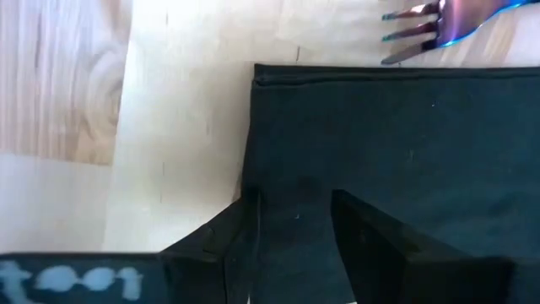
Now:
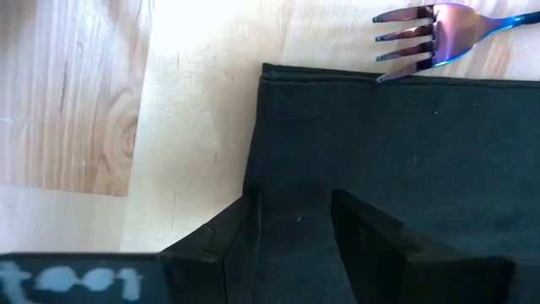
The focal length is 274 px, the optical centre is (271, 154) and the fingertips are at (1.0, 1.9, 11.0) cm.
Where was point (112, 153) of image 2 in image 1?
[95, 118]
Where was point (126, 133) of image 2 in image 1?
[110, 98]
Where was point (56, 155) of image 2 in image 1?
[33, 119]
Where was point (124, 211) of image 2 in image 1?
[109, 181]
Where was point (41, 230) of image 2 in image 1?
[19, 199]
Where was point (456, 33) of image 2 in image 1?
[462, 12]
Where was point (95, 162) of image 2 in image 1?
[76, 128]
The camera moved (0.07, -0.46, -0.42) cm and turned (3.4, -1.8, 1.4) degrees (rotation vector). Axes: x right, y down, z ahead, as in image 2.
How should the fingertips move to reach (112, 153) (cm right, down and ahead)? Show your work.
Same point in image 1: (95, 118)
Lens distortion: small
With the camera's turn undone = (95, 118) rotated by (-3.4, 1.8, -1.4) degrees = (107, 139)
Disparity in y = 139 - 153 = -14 px
Pixels from centre = 139 - 154 = -15 px
Depth = (focal length · move down - pixels from centre · move ahead) / disparity = (274 · (-0.46) - (-15) · (-0.42)) / (-14) = (-126.04 - 6.3) / (-14) = -132.34 / (-14) = 9.5 cm
Right of the camera = (x - centre x) · depth / focal length = (112 - 271) · 9.5 / 274 = -5.5 cm
Down from the camera = (y - centre y) · depth / focal length = (153 - 154) · 9.5 / 274 = 0.0 cm
Offset = (right, down, depth) - fingertips = (-5.5, 0.0, 9.5) - (1.0, 1.9, 11.0) = (-6.5, -1.9, -1.5) cm
Between the fingers? no
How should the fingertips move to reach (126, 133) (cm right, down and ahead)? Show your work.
Same point in image 1: (110, 98)
Lens distortion: small
With the camera's turn undone = (110, 98) rotated by (-3.4, 1.8, -1.4) degrees = (122, 119)
Disparity in y = 119 - 133 = -14 px
Pixels from centre = 119 - 154 = -35 px
Depth = (focal length · move down - pixels from centre · move ahead) / disparity = (274 · (-0.46) - (-35) · (-0.42)) / (-14) = (-126.04 - 14.7) / (-14) = -140.74 / (-14) = 10.1 cm
Right of the camera = (x - centre x) · depth / focal length = (126 - 271) · 10.1 / 274 = -5.3 cm
Down from the camera = (y - centre y) · depth / focal length = (133 - 154) · 10.1 / 274 = -0.8 cm
Offset = (right, down, depth) - fingertips = (-5.3, -0.8, 10.1) - (1.0, 1.9, 11.0) = (-6.3, -2.7, -0.9) cm
Between the fingers? no
